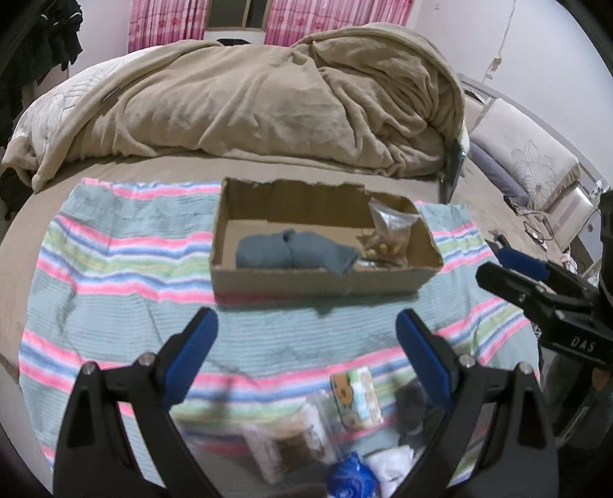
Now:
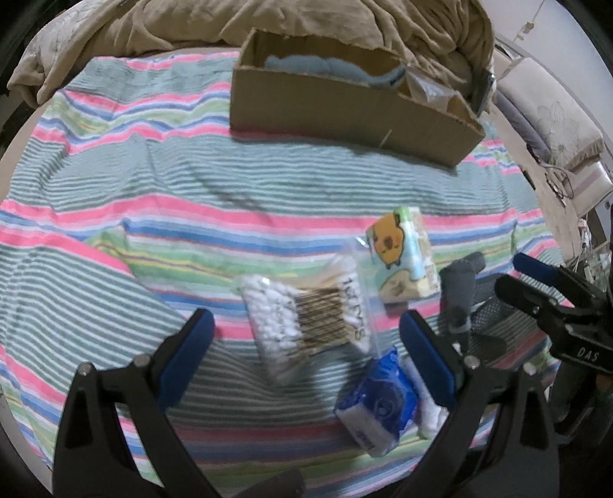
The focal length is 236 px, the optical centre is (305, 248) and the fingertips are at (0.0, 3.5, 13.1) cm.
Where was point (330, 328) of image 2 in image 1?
[299, 455]
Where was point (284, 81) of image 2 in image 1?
[253, 277]
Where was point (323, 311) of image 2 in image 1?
[294, 446]
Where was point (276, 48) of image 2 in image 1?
[246, 197]
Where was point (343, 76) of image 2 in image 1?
[303, 265]
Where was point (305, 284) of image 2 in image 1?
[282, 431]
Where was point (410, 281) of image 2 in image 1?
[358, 420]
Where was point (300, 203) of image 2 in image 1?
[276, 366]
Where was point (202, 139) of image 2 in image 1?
[193, 308]
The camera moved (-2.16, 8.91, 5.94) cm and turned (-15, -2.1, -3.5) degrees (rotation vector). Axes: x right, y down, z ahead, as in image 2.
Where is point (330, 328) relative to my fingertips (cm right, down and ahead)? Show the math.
Same point in image 1: (299, 455)
Lens distortion: too large to triangulate
Depth by eye ≈ 12.4 cm
Right of the camera ≈ 1.4 cm
Down from the camera ≈ 4.5 cm
Offset = (right, down, depth) − fingertips = (1.4, 4.5, 12.4) − (0.0, 3.5, 13.1) = (1.4, 1.0, -0.7) cm
Between the fingers? yes
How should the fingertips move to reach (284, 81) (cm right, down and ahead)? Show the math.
Same point in image 1: (253, 277)
Lens distortion: too large to triangulate
Depth by eye ≈ 13.8 cm
Right of the camera ≈ -1.5 cm
Down from the camera ≈ -11.9 cm
Offset = (right, down, depth) − fingertips = (-1.5, -11.9, 13.8) − (0.0, 3.5, 13.1) = (-1.5, -15.4, 0.7) cm
Between the fingers? no
